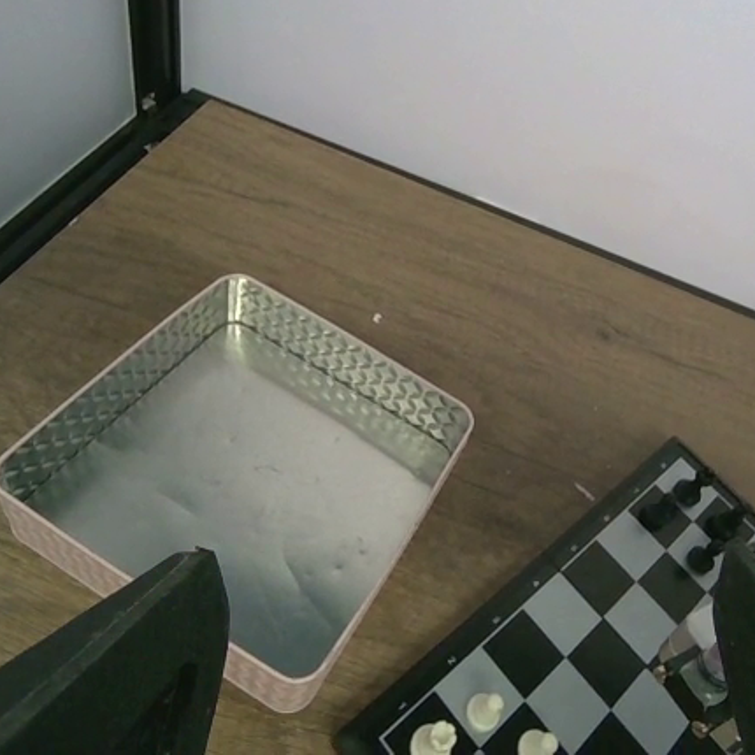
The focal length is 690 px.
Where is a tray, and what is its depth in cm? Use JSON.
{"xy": [257, 438], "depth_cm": 39.4}
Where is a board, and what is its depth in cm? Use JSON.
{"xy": [564, 641], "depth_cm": 35.2}
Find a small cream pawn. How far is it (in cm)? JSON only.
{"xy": [487, 706], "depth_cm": 30.7}
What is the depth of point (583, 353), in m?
0.516
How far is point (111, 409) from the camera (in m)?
0.365
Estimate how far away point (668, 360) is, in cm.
53.7
